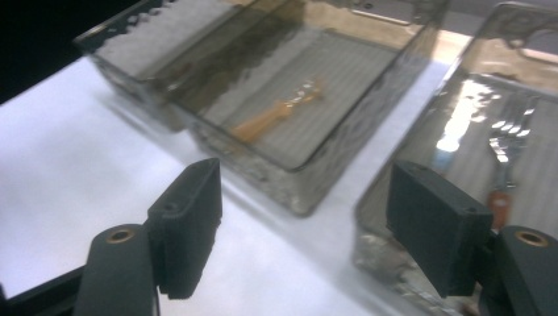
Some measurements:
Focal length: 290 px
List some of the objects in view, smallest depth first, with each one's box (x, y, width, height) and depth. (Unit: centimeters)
fork with brown handle: [487, 92, 51, 137]; 26.0 cm
clear plastic tray: [354, 4, 204, 311]; 26.9 cm
fork with brown handle: [230, 79, 92, 65]; 30.2 cm

